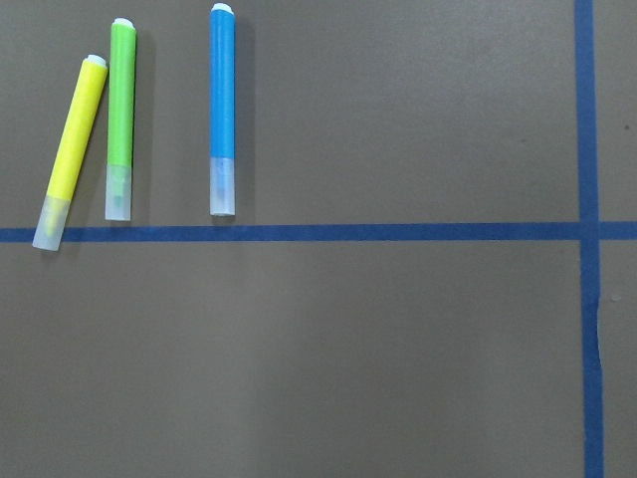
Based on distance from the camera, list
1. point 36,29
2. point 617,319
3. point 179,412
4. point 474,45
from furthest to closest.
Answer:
1. point 36,29
2. point 179,412
3. point 474,45
4. point 617,319

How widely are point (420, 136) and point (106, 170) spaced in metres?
0.21

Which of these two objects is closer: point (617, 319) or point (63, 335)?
point (617, 319)

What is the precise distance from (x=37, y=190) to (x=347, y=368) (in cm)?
24.7

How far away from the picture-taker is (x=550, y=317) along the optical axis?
258mm

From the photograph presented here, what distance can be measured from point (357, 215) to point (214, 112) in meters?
0.11

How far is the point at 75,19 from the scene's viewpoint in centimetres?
32.2

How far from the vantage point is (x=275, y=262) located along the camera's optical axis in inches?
11.36

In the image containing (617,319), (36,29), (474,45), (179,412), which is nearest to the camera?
(617,319)

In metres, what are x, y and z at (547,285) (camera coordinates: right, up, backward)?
(0.129, -0.027, -0.259)

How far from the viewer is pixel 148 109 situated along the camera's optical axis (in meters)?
0.31

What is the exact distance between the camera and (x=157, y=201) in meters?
0.30

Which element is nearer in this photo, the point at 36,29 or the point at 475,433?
the point at 475,433

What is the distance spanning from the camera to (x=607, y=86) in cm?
25.8

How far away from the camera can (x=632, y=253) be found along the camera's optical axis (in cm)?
25.2

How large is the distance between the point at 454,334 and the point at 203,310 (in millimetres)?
156

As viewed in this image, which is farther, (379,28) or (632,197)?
(379,28)

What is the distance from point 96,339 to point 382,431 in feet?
0.65

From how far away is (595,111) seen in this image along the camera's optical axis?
0.26 meters

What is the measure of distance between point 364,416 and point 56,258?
9.15 inches

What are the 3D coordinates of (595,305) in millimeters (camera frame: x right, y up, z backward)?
(153, -38, -254)

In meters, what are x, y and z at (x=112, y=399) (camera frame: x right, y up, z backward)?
(-0.136, -0.108, -0.304)

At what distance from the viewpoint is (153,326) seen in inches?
11.86
